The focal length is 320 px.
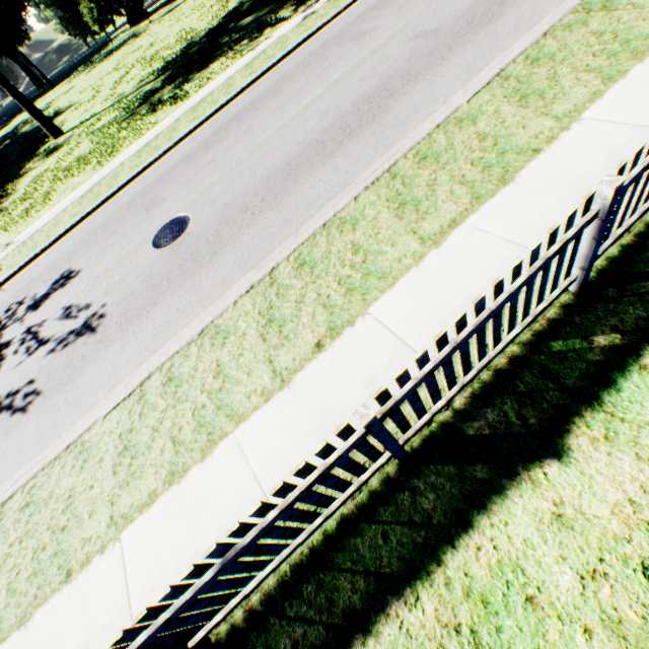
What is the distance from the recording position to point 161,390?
16.0 ft

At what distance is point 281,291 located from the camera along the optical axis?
4992 millimetres

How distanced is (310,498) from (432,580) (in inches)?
47.0

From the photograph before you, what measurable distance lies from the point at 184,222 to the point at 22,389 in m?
4.87

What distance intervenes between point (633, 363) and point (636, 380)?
0.53ft

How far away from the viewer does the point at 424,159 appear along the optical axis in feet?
17.4

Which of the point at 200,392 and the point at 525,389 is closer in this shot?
the point at 525,389

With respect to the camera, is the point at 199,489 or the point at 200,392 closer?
the point at 199,489

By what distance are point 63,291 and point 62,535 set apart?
656cm

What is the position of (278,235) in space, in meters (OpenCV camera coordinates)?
(-0.85, -1.64, 6.01)

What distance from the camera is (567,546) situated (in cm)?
242

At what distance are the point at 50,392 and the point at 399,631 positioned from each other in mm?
6998

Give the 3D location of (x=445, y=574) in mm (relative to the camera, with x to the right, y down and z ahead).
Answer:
(972, 2006, 2604)

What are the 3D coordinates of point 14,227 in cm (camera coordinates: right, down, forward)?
(-1347, -421, 1411)

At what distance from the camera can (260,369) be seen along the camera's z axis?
4.34 metres

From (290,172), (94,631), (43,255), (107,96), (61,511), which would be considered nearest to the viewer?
(94,631)

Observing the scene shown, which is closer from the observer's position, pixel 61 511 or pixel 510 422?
pixel 510 422

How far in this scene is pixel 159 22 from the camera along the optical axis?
128 ft

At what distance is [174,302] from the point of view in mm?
6184

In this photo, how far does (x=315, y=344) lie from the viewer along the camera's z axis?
4199 millimetres

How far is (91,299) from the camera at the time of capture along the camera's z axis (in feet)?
24.9

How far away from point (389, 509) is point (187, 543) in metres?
2.23

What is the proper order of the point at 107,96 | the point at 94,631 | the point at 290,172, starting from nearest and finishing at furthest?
the point at 94,631
the point at 290,172
the point at 107,96
